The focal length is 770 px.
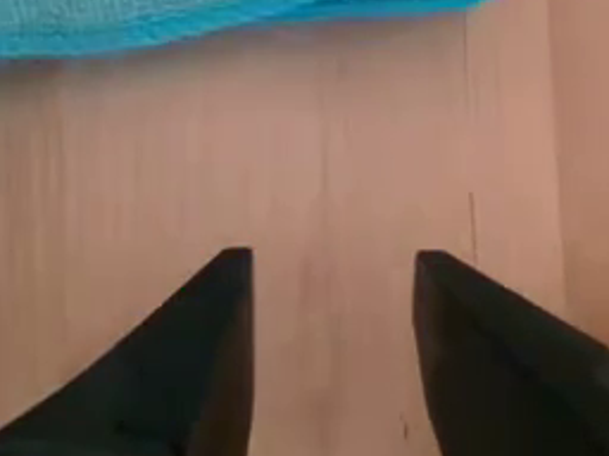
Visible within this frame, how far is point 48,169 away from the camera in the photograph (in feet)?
0.442

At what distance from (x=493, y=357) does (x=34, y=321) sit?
86 millimetres

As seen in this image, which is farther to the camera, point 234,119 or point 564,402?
point 234,119

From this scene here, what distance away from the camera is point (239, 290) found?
0.091 metres

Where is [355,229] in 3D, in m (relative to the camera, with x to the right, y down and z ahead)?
(0.009, 0.000, 0.145)

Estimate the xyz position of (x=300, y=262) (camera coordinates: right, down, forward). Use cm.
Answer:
(-0.1, 0.6, 14.3)

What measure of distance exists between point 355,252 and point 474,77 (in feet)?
0.137

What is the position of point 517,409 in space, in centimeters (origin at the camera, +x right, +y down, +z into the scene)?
(2.0, 1.7, 7.4)

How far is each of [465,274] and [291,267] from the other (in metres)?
0.051

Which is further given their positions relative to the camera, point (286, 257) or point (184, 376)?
point (286, 257)

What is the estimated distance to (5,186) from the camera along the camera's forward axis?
0.437ft

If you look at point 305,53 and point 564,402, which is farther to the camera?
point 305,53

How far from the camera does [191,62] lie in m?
0.139

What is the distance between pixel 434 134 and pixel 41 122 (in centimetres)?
7.3

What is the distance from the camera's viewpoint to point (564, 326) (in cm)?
8.3

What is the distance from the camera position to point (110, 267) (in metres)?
0.137

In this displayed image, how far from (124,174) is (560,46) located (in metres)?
0.089

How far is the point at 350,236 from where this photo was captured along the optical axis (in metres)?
0.145

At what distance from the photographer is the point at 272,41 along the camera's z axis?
142 mm

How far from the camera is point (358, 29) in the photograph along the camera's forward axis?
14.5cm
